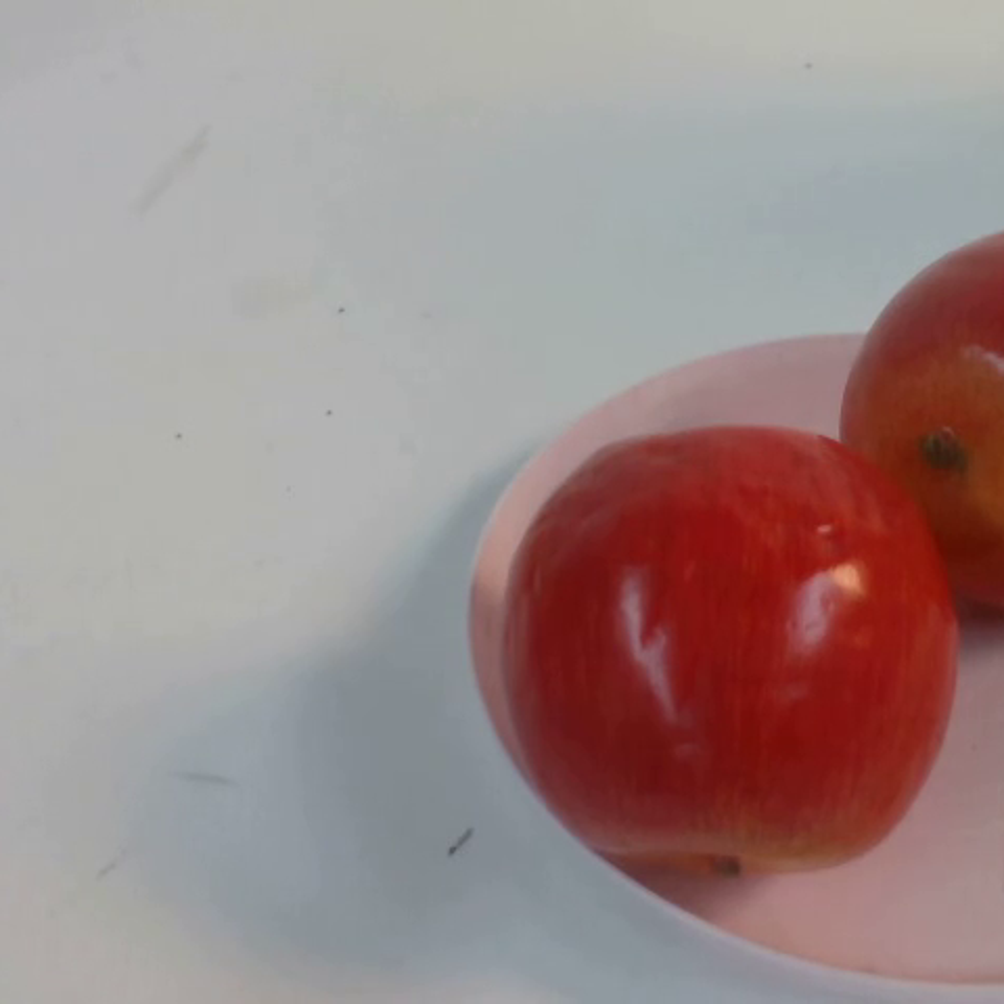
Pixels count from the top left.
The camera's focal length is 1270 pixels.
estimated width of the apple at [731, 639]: 7.5 centimeters
